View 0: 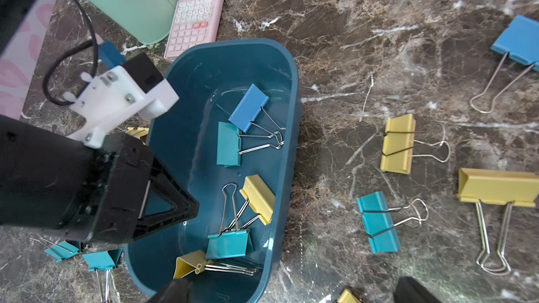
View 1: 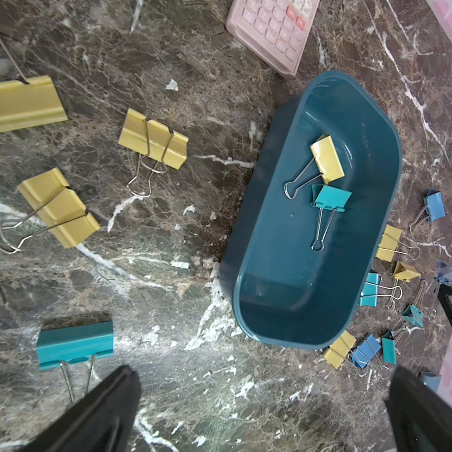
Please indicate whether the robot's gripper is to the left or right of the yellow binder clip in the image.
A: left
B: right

B: right

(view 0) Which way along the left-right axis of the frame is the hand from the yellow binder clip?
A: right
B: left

B: left

